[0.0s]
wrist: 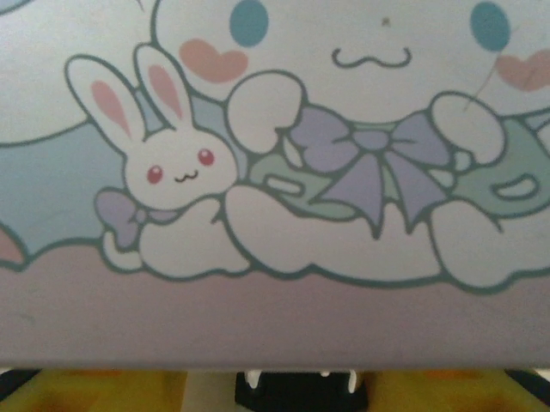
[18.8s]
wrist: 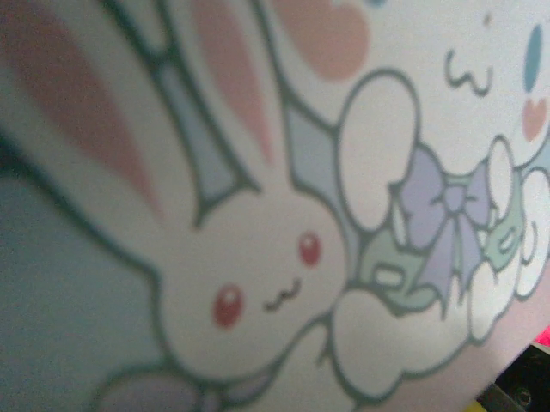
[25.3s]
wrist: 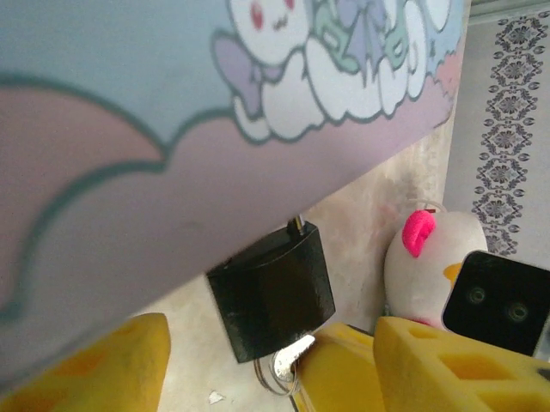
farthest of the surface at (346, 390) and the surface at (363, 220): The surface at (363, 220)
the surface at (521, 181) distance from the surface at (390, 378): 60.6 cm
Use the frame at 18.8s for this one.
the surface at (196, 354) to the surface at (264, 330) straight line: 0.7 cm
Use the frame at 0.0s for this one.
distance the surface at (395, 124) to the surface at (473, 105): 1.2 cm
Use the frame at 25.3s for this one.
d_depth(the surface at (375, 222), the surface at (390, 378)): 20.7 cm
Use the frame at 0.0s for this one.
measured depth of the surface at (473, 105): 5.0 cm
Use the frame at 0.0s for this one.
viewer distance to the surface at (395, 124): 5.1 cm
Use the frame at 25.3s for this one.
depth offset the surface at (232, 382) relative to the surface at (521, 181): -38.8 cm
